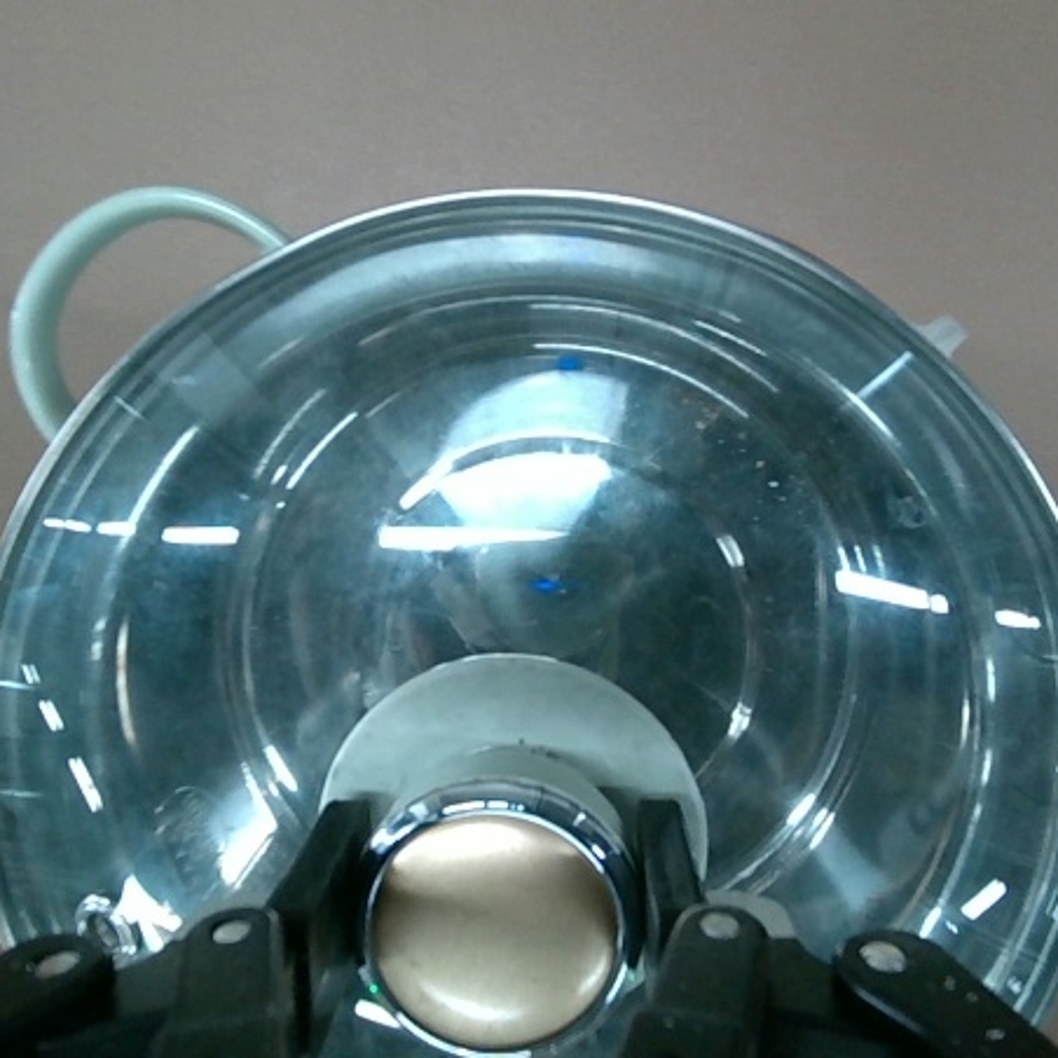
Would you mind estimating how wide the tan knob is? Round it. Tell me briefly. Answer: The physical width of the tan knob comes out to 4 cm.
